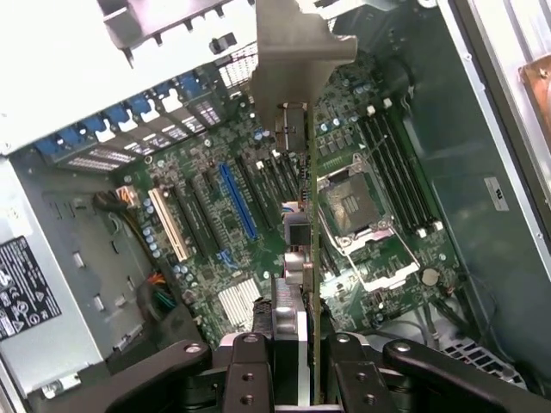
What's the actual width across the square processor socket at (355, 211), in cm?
Approximately 4.8 cm

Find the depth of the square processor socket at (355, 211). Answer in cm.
Approximately 38.7 cm

